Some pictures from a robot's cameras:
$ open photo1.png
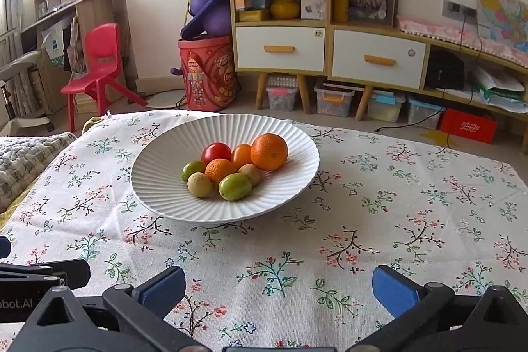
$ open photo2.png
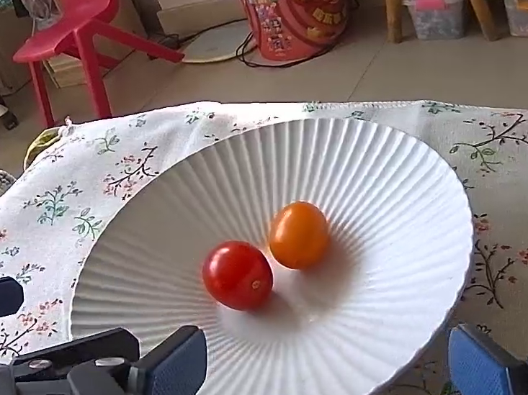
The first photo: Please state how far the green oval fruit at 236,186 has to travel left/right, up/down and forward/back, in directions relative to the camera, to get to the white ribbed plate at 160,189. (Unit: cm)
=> left: 8.2 centimeters, then down: 0.3 centimeters, then forward: 0.4 centimeters
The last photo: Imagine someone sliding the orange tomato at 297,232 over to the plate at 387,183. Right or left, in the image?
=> right
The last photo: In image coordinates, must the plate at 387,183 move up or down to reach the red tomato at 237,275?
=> down
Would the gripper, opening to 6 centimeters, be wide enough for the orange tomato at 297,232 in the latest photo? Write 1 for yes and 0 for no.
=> 1
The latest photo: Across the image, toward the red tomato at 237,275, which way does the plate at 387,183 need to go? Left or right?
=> left
